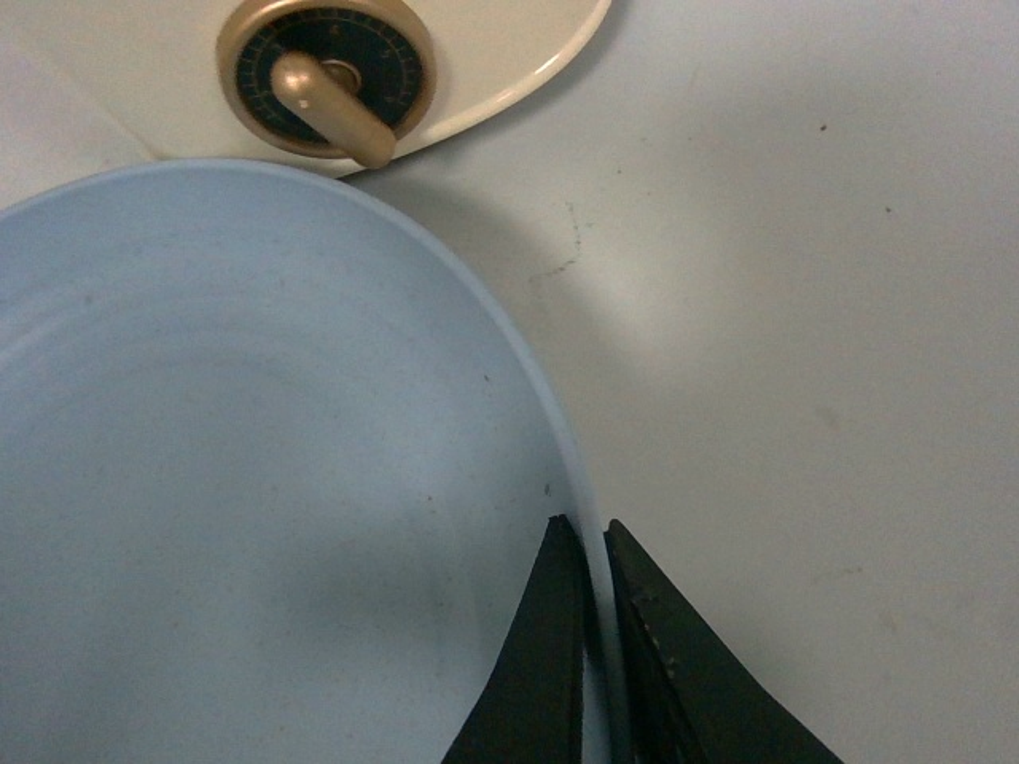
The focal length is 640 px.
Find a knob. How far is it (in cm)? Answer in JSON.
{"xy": [325, 80], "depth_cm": 11.5}
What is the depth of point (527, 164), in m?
0.156
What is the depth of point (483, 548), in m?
0.115
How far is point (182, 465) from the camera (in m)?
0.140
